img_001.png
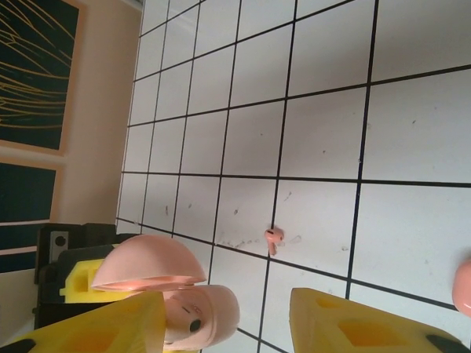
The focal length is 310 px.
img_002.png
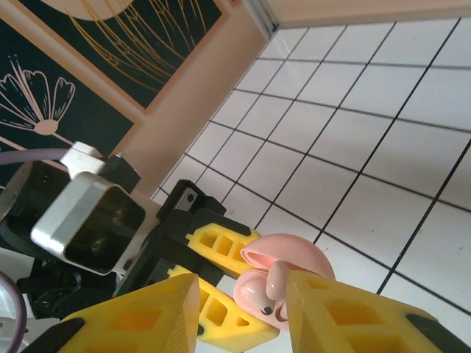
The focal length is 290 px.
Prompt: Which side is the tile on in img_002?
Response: right

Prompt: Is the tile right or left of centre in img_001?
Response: right

